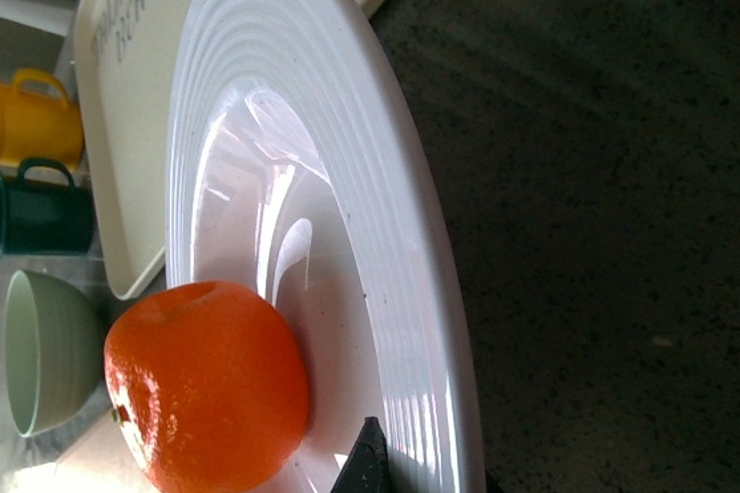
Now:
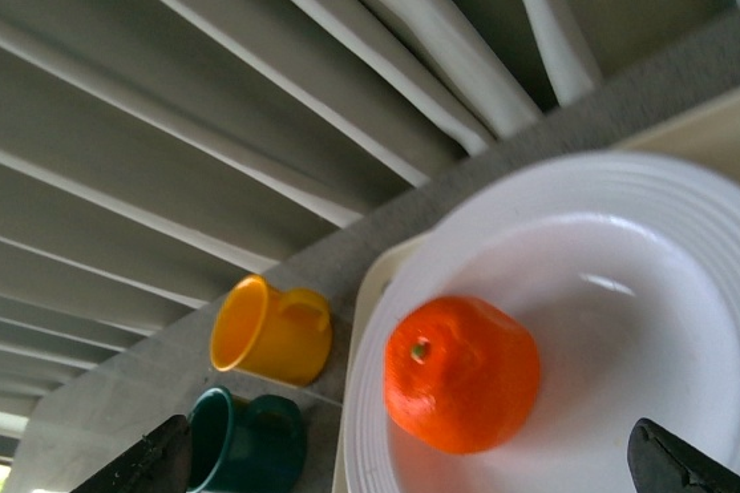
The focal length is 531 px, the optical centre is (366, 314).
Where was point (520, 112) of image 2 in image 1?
out of view
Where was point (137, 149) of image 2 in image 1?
out of view
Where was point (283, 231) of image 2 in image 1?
[24, 66]
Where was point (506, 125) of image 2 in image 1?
out of view
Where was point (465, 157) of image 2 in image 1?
out of view
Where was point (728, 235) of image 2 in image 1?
out of view
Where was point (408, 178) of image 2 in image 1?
out of view
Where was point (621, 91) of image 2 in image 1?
out of view
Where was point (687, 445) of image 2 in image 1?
on the gripper
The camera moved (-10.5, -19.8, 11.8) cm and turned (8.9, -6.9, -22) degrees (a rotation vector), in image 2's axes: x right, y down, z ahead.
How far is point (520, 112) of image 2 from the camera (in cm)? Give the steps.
In image 1: out of view, so can't triangulate
Estimated depth ~ 33.6 cm
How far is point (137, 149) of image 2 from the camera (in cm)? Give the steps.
In image 1: out of view, so can't triangulate
Estimated depth ~ 43.4 cm
